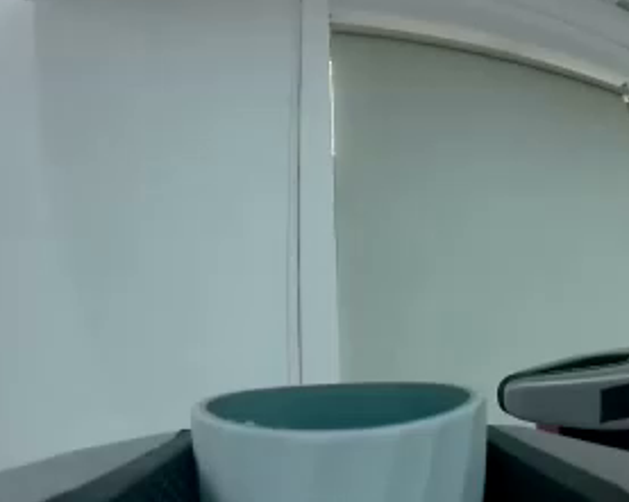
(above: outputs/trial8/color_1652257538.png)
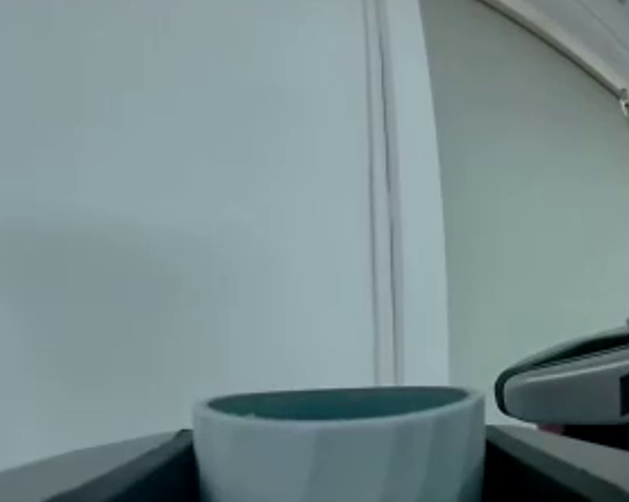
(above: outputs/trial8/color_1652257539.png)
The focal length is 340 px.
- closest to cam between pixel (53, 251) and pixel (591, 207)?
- pixel (53, 251)
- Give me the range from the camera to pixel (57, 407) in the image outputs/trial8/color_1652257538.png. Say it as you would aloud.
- seventy-four centimetres
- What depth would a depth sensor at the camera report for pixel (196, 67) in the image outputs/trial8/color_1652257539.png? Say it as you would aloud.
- fifty-one centimetres
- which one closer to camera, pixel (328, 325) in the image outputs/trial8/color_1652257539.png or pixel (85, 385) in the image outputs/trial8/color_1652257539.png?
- pixel (85, 385) in the image outputs/trial8/color_1652257539.png
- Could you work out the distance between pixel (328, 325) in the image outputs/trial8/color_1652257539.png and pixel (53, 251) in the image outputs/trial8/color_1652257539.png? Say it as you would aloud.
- thirty-nine centimetres
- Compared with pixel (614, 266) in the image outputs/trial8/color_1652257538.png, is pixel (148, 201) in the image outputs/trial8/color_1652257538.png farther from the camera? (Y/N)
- N
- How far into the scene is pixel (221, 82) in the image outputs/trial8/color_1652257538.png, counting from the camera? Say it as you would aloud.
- one hundred two centimetres
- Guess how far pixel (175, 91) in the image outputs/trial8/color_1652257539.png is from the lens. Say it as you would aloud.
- forty-nine centimetres
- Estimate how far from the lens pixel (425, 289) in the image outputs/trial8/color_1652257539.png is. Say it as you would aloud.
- fifty-three centimetres
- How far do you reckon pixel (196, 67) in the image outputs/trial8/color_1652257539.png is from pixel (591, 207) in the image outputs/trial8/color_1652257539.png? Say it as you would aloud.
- one hundred forty-nine centimetres
